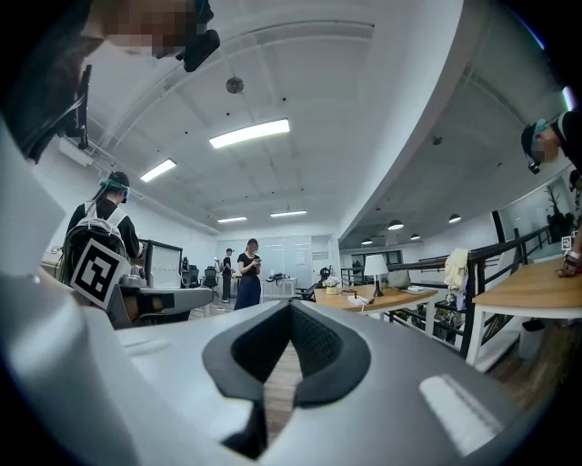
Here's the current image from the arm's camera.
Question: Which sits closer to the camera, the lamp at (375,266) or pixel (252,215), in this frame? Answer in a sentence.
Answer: The lamp at (375,266) is closer.

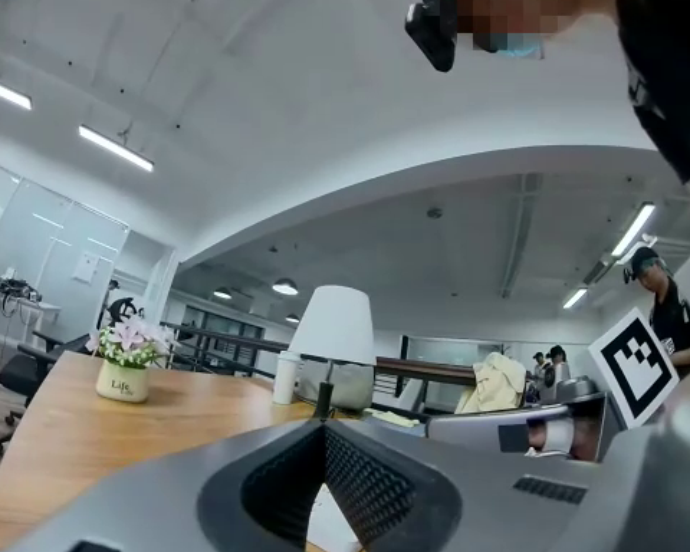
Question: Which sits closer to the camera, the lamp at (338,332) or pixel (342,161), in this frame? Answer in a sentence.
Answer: The lamp at (338,332) is closer.

